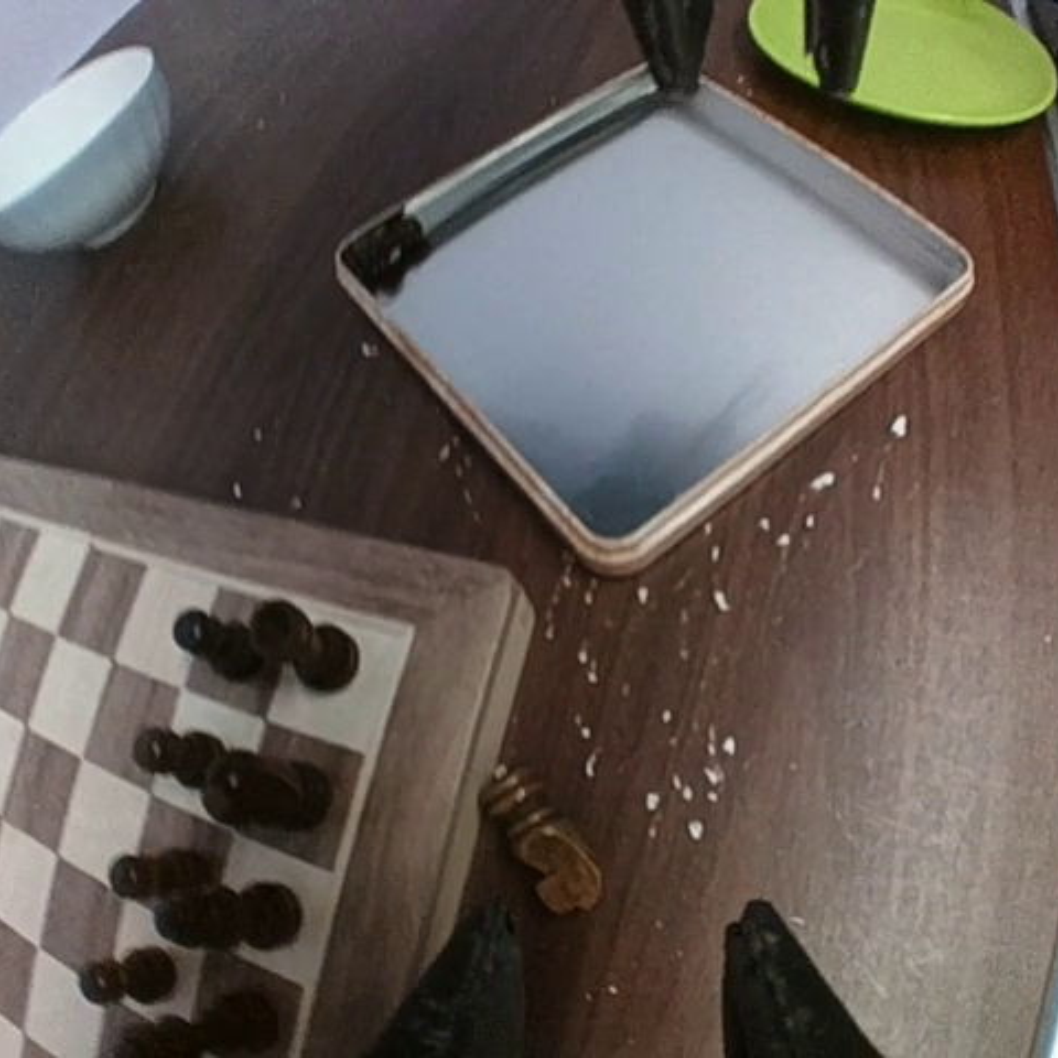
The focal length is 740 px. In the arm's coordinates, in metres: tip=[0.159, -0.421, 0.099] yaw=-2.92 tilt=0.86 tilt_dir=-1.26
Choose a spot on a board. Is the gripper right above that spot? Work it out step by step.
Board: at (54, 660)
Spot straight below the gripper: (654, 905)
Offset right in the image ~ -0.182 m
Offset up in the image ~ 0.052 m
Image right, in the arm's axes = (cos(yaw), sin(yaw)) = (cos(-2.92), sin(-2.92)) = (-0.976, -0.220)
Image up, in the arm's axes = (-sin(yaw), cos(yaw)) = (0.220, -0.976)
Move = offset right * image right + offset up * image up = -0.182 * (-0.976, -0.220) + 0.052 * (0.220, -0.976) = (0.189, -0.011) m
Goal = tip + move = (0.159, -0.421) + (0.189, -0.011) = (0.348, -0.432) m
Length of the move = sqrt(0.189**2 + (-0.011)**2) = 0.189 m
Lined up (within 0.02 m)? 0.189 >= 0.02, so no
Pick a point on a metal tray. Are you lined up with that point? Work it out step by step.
Metal tray: at (646, 292)
Spot straight below the gripper: (654, 905)
Offset right in the image ~ -0.001 m
Offset up in the image ~ 0.189 m
Image right, in the arm's axes = (cos(yaw), sin(yaw)) = (cos(-2.92), sin(-2.92)) = (-0.976, -0.220)
Image up, in the arm's axes = (-sin(yaw), cos(yaw)) = (0.220, -0.976)
Move = offset right * image right + offset up * image up = -0.001 * (-0.976, -0.220) + 0.189 * (0.220, -0.976) = (0.043, -0.184) m
Goal = tip + move = (0.159, -0.421) + (0.043, -0.184) = (0.202, -0.605) m
Length of the move = sqrt(0.043**2 + (-0.184)**2) = 0.189 m
Lined up (within 0.02 m)? 0.189 >= 0.02, so no
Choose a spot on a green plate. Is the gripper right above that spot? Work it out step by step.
Green plate: at (944, 60)
Spot straight below the gripper: (654, 905)
Offset right in the image ~ 0.147 m
Offset up in the image ~ 0.344 m
Image right, in the arm's axes = (cos(yaw), sin(yaw)) = (cos(-2.92), sin(-2.92)) = (-0.976, -0.220)
Image up, in the arm's axes = (-sin(yaw), cos(yaw)) = (0.220, -0.976)
Move = offset right * image right + offset up * image up = 0.147 * (-0.976, -0.220) + 0.344 * (0.220, -0.976) = (-0.068, -0.368) m
Goal = tip + move = (0.159, -0.421) + (-0.068, -0.368) = (0.091, -0.789) m
Length of the move = sqrt((-0.068)**2 + (-0.368)**2) = 0.374 m
Lined up (within 0.02 m)? 0.374 >= 0.02, so no
